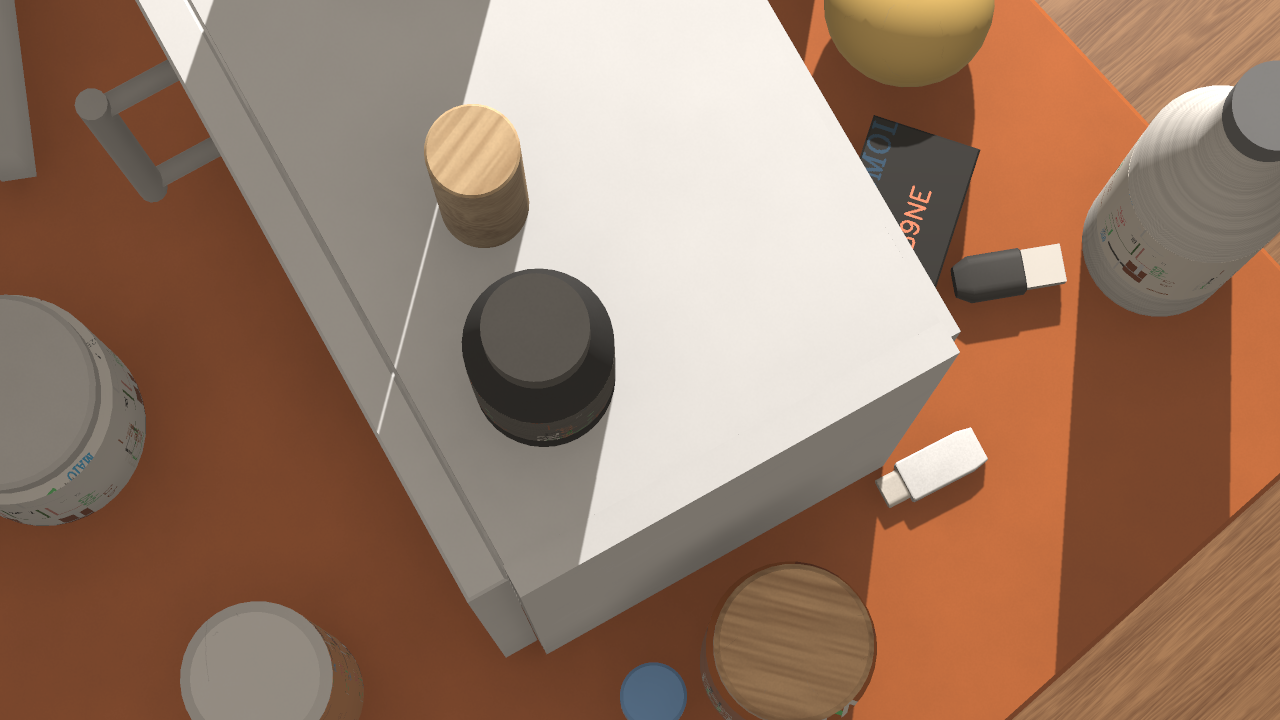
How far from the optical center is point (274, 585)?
1197 millimetres

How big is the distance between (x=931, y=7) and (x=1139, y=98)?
778mm

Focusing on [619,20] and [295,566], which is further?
[295,566]

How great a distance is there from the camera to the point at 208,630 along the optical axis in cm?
106.1

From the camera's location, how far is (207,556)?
3.932 ft

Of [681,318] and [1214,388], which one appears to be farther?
[1214,388]

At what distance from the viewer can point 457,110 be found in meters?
0.858

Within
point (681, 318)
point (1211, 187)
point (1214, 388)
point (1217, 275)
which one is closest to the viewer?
point (681, 318)

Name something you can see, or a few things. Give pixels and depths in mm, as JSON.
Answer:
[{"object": "bottle", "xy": [1190, 198], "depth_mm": 1059}, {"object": "jar", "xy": [788, 646], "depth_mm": 1073}]

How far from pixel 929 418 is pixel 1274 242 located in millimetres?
757

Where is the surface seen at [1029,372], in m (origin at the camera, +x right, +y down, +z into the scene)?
(0.154, 0.005, 1.211)

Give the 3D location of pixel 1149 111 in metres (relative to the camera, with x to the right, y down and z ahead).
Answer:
(0.319, -0.156, 1.917)

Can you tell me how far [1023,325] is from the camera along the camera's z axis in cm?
121.3

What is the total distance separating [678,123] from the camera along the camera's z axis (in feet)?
3.063

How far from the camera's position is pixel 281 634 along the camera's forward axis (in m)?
1.060

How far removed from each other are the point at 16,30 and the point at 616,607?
1.105ft

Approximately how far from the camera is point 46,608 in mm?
1195

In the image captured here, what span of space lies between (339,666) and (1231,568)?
911mm
